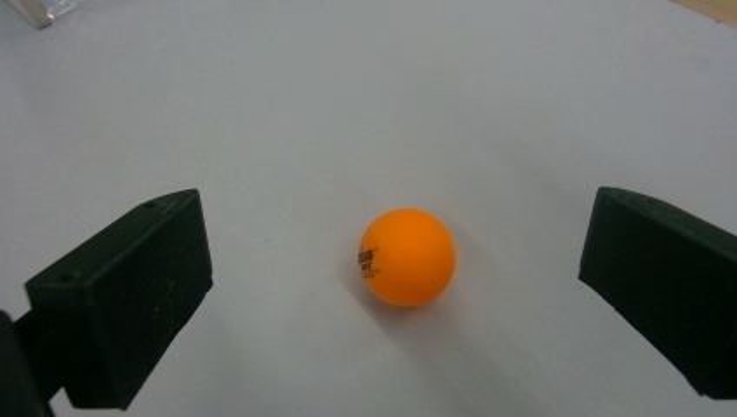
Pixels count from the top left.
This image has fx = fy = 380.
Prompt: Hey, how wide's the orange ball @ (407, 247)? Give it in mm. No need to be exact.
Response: 37 millimeters.

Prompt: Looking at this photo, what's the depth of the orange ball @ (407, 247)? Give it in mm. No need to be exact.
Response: 142 millimeters.

